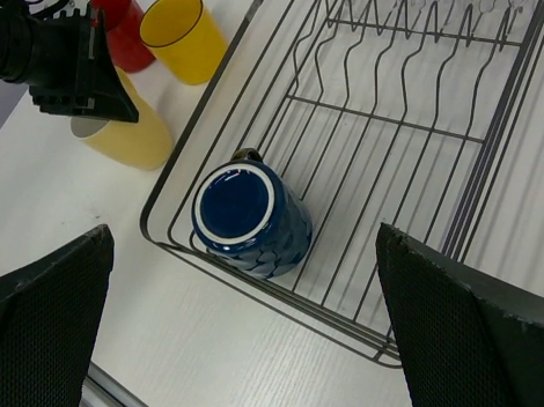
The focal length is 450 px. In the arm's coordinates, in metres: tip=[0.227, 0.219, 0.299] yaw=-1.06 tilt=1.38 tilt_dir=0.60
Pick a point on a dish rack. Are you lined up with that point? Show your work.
Dish rack: pixel (382, 112)
Going straight down, the gripper lands at: (366, 337)
Gap right in the picture ≈ 0.039 m
Gap up in the picture ≈ 0.222 m
Picture right, in the arm's axes = (cos(yaw), sin(yaw)) = (cos(-1.06), sin(-1.06)) = (0.489, -0.872)
Picture up, in the arm's axes = (-sin(yaw), cos(yaw)) = (0.872, 0.489)
Move = gap right · picture right + gap up · picture up = 0.039 · (0.489, -0.872) + 0.222 · (0.872, 0.489) = (0.213, 0.075) m
New position = tip + move = (0.227, 0.219) + (0.213, 0.075) = (0.440, 0.294) m
Distance to move = √(0.213² + 0.075²) = 0.226 m
Lined up (within 0.02 m)? 0.226 ≥ 0.02, so no
